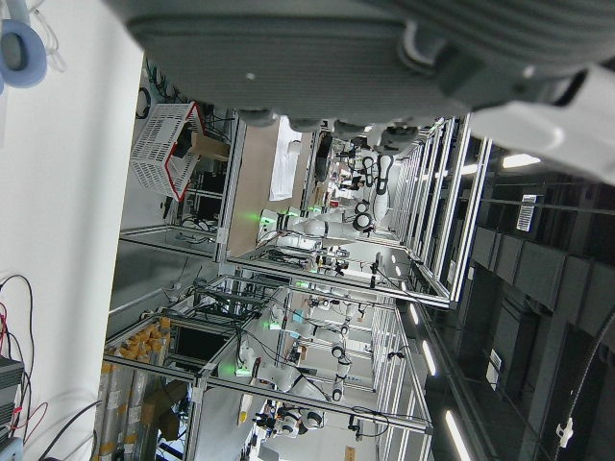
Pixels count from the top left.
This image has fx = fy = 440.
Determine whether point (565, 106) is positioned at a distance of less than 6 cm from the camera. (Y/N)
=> N
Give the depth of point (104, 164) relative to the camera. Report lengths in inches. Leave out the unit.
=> 39
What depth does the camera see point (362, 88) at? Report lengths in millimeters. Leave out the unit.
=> 104
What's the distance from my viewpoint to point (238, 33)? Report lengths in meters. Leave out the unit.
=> 0.09
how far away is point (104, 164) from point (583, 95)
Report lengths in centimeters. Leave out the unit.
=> 104
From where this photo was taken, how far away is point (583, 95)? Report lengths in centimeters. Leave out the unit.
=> 9
